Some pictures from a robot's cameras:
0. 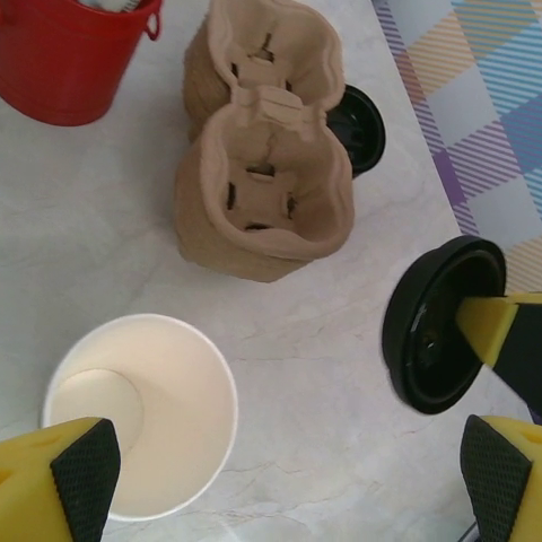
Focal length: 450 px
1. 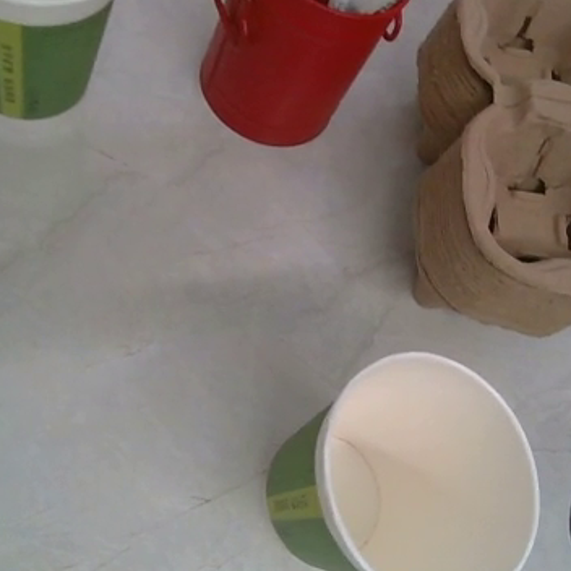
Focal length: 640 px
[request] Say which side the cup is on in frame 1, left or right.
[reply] Right
